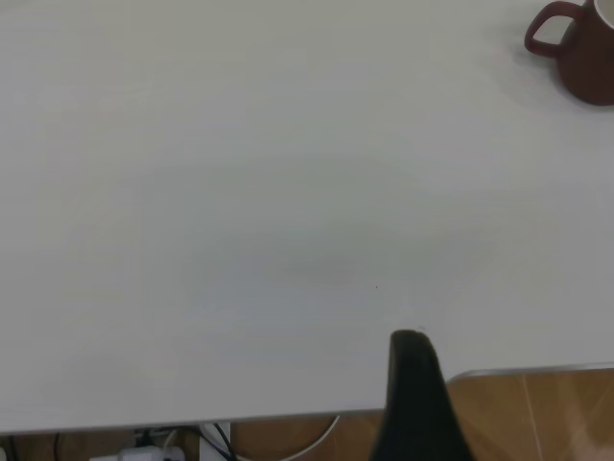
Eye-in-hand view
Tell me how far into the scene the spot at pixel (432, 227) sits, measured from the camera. The depth is 501 mm.
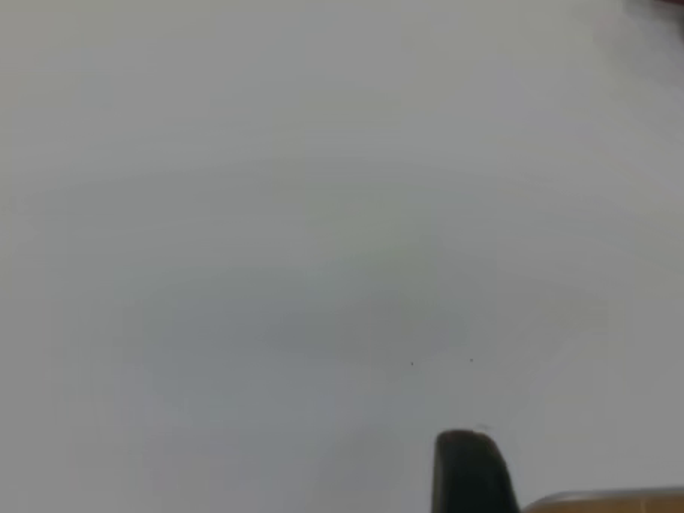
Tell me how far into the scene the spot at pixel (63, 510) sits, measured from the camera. The depth is 443 mm.
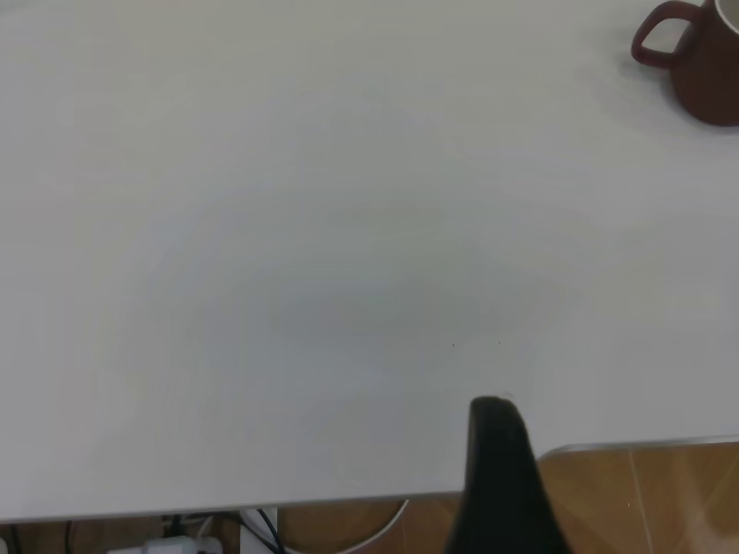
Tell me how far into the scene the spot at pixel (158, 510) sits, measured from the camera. The depth is 439 mm.
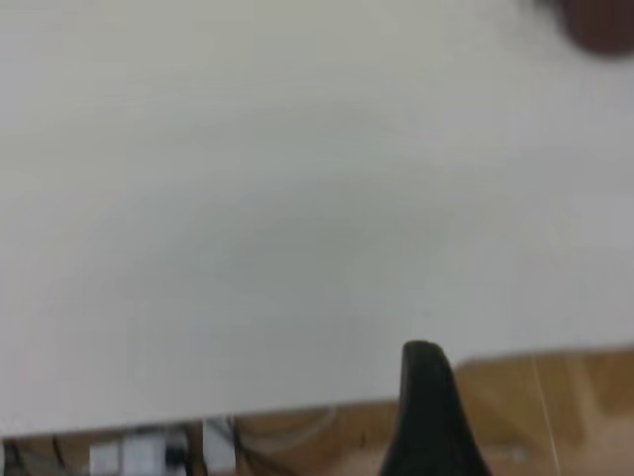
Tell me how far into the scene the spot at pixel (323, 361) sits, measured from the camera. The depth is 453 mm.
